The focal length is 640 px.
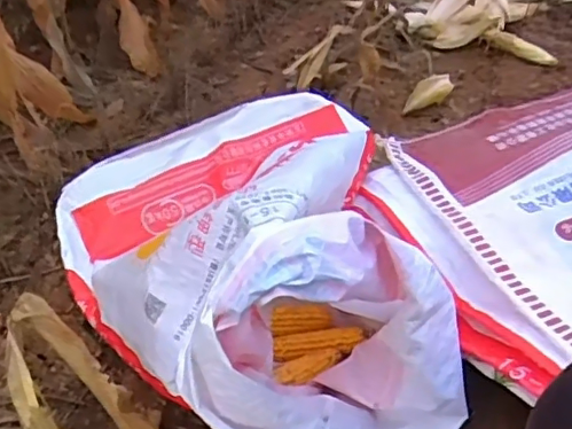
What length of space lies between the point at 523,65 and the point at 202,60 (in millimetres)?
906

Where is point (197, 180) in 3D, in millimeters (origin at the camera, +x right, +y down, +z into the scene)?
(-139, -53, 1021)

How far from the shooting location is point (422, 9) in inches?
80.14

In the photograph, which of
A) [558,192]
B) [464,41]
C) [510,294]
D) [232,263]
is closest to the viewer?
[232,263]

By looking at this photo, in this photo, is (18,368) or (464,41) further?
(464,41)

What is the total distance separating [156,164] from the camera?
3.342 feet

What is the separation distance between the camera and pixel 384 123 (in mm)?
1586

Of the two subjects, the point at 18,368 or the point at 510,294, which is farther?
the point at 510,294

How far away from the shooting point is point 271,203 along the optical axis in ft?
2.211

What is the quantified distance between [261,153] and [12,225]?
0.517 m

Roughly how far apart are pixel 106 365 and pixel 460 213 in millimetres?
564

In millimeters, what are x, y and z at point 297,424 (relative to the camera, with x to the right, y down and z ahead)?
(14, 255, 772)

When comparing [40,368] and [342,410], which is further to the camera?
[40,368]

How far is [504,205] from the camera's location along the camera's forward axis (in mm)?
898

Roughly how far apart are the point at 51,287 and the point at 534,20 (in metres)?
1.690

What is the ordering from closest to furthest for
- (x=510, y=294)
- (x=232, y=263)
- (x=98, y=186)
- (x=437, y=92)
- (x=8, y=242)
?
(x=232, y=263), (x=510, y=294), (x=98, y=186), (x=8, y=242), (x=437, y=92)

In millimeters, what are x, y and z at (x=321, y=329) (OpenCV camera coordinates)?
(54, 175, 974)

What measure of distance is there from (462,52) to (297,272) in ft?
5.114

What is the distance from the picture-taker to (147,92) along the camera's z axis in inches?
59.55

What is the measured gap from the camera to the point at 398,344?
28.94 inches

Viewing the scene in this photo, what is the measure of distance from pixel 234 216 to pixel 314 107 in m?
0.410

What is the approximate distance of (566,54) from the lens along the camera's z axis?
75.46 inches

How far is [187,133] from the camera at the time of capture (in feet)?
3.507
